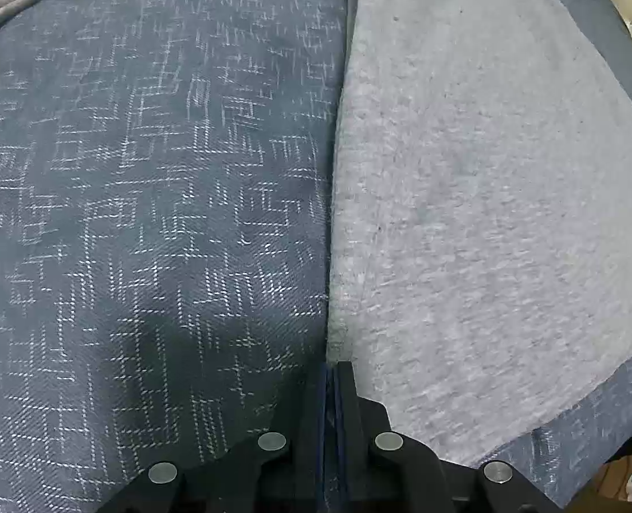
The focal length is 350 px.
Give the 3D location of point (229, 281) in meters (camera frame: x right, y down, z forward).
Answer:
(-0.031, 0.009, 0.123)

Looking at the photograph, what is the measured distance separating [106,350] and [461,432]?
14.4 cm

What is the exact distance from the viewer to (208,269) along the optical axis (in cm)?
12.2

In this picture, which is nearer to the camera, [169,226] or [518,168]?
[169,226]

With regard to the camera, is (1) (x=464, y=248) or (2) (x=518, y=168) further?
(2) (x=518, y=168)

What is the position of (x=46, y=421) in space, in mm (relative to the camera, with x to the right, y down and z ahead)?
(-95, 55, 86)

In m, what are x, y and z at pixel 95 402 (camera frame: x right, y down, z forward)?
(-0.075, 0.048, 0.095)

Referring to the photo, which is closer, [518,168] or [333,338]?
[333,338]

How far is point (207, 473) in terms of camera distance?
0.217ft

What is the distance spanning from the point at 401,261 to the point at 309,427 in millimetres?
82

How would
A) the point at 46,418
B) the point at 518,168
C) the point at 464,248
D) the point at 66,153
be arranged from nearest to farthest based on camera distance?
the point at 46,418 < the point at 66,153 < the point at 464,248 < the point at 518,168

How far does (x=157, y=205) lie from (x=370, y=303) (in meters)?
0.089

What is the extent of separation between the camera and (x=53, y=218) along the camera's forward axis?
0.358 feet

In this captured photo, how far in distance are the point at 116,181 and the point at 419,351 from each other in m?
0.139

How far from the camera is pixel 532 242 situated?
0.173 metres

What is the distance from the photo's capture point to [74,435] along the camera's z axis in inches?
3.48

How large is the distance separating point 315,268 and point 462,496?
3.71 inches

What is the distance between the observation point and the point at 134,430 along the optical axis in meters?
0.097

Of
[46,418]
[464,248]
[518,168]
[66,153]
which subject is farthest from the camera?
[518,168]

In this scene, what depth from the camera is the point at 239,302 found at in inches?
4.79

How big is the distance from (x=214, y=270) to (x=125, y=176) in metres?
0.054

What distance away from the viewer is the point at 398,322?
0.136 meters

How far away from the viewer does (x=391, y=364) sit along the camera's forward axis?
0.130 m
